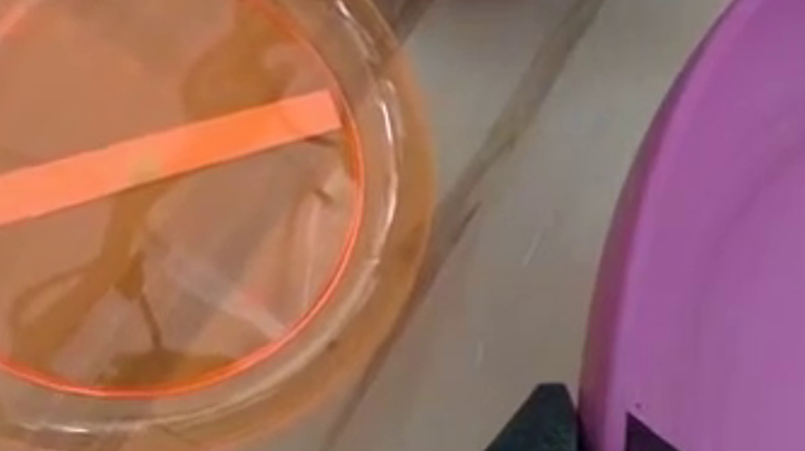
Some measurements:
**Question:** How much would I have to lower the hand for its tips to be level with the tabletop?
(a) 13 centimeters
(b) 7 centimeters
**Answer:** (a) 13 centimeters

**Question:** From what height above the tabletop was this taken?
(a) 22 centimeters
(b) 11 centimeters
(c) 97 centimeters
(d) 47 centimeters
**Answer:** (a) 22 centimeters

